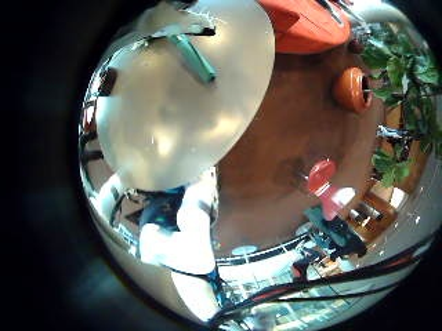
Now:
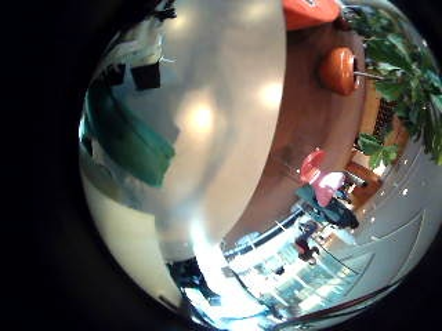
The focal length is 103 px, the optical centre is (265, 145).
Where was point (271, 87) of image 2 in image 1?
[264, 69]
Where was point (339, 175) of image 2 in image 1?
[349, 191]
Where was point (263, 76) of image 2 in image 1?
[261, 65]
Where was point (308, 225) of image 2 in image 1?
[311, 250]
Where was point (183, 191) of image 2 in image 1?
[222, 95]
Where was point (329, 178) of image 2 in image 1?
[339, 194]
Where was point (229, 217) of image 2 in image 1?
[234, 129]
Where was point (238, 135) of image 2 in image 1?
[250, 81]
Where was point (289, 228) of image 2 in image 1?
[291, 250]
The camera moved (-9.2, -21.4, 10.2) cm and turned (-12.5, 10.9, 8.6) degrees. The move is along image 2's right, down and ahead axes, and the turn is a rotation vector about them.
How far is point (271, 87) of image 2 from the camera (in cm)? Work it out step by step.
In image 1: (264, 69)
Lens distortion: too large to triangulate
Depth by eye: about 10.3 cm
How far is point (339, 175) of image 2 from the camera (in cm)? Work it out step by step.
In image 1: (349, 191)
Lens distortion: too large to triangulate
Depth by eye: about 109.3 cm
